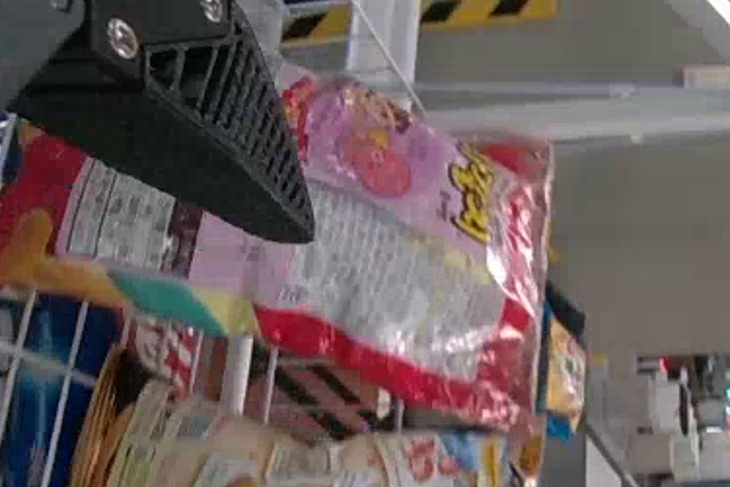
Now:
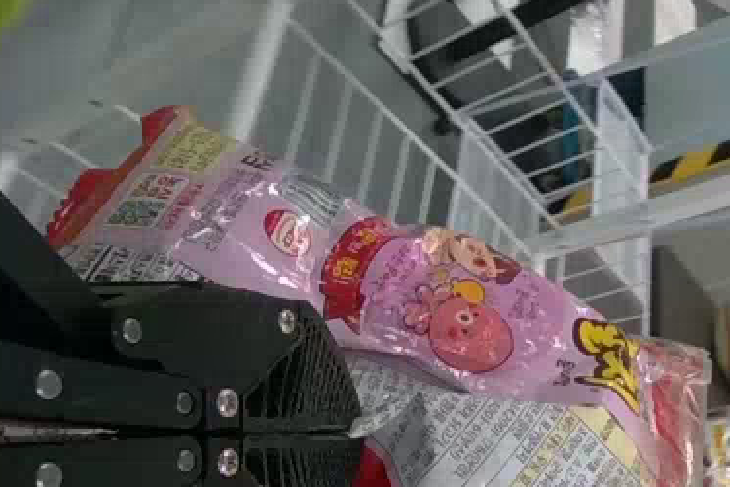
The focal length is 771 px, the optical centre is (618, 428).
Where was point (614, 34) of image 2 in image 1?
out of view
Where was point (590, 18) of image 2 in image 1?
out of view
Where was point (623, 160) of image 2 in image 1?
out of view
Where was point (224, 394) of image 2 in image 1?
moved
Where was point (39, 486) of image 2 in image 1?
on the gripper
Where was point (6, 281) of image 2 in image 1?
moved
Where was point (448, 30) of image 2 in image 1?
out of view
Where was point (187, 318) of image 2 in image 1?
out of view
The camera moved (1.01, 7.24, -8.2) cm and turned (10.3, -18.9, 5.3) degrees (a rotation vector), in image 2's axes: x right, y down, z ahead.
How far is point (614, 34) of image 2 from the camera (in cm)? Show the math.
Same point in image 1: out of view, so can't triangulate
Estimated depth ≈ 345.3 cm
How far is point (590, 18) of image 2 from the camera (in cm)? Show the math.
Same point in image 1: out of view, so can't triangulate
Estimated depth ≈ 325.1 cm
